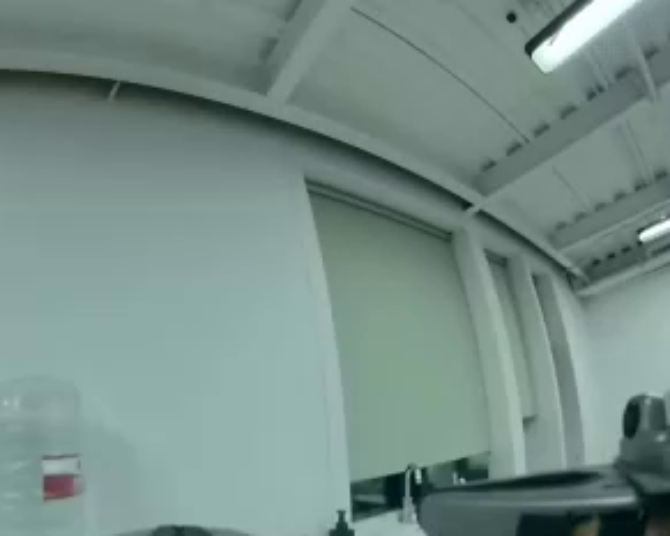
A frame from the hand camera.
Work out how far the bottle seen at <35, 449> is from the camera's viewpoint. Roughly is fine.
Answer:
0.5 m or so.
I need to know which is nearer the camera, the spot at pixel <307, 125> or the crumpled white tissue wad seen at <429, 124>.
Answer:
The camera can't see the crumpled white tissue wad from here.
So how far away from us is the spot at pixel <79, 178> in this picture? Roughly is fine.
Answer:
The spot at pixel <79, 178> sits about 1.1 m away.
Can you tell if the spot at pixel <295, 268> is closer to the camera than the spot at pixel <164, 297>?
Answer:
nope
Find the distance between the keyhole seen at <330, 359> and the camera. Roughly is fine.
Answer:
The camera can't see the keyhole from here.
